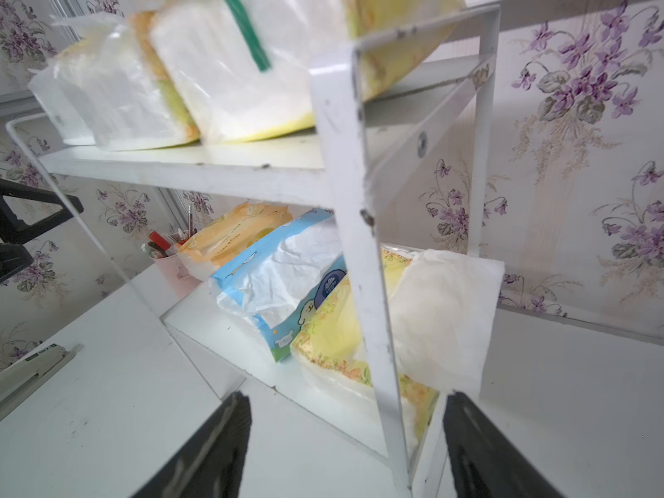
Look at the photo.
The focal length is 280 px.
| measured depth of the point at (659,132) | 27.6cm |
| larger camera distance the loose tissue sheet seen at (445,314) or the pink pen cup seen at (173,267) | the pink pen cup |
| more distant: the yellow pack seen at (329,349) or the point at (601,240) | the point at (601,240) |
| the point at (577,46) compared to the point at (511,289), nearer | the point at (577,46) |
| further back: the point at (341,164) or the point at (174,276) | the point at (174,276) |
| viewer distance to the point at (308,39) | 8.2cm |
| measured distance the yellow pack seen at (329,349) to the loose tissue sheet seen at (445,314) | 8.5cm |
